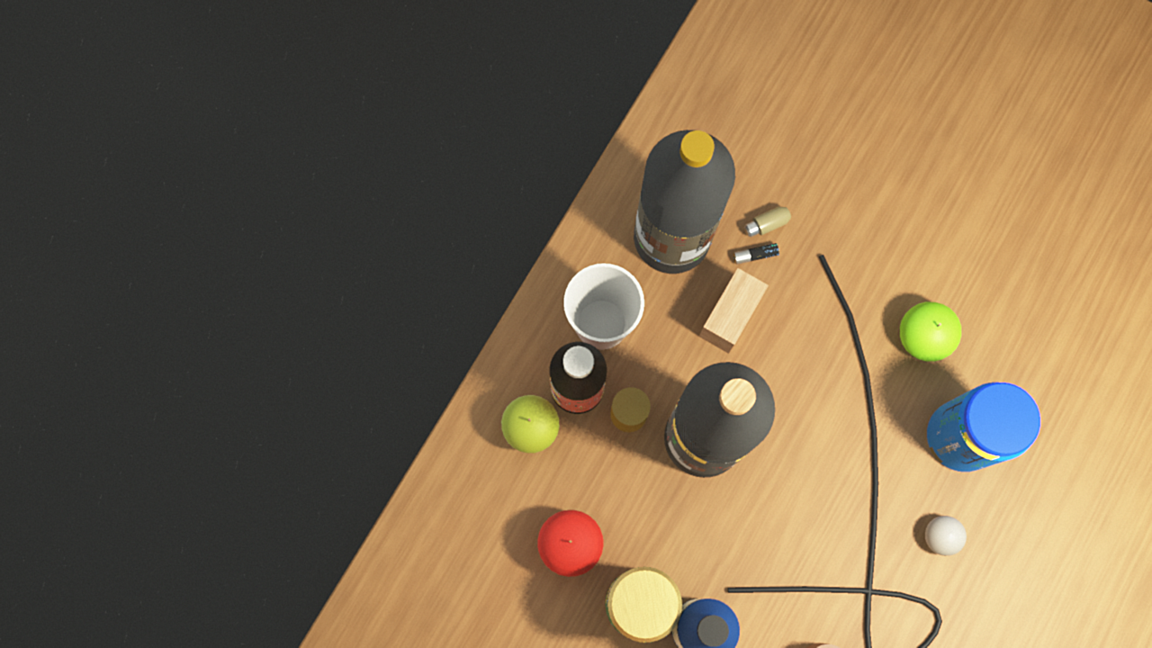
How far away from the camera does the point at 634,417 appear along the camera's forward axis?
1.433 meters

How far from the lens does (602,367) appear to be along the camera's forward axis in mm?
1375

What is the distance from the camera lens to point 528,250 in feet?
7.521

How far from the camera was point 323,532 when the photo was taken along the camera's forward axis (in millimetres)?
2196

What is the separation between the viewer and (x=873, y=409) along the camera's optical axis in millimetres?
1491

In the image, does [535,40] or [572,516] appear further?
[535,40]

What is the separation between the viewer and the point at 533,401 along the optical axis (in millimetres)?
1445

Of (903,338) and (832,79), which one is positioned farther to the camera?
(832,79)

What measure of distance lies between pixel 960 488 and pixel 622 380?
38.9 cm

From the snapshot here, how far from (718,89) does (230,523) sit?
1131mm

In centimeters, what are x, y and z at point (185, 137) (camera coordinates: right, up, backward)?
(-67.3, 32.2, -233.0)

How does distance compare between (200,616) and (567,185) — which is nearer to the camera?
(200,616)

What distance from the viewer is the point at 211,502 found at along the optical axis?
7.233ft

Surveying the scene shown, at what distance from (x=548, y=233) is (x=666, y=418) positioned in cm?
85.8

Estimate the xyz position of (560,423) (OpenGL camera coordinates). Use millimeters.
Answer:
(-17, -110, -1492)

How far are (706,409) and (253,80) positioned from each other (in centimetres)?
140.8

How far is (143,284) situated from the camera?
2.277 meters
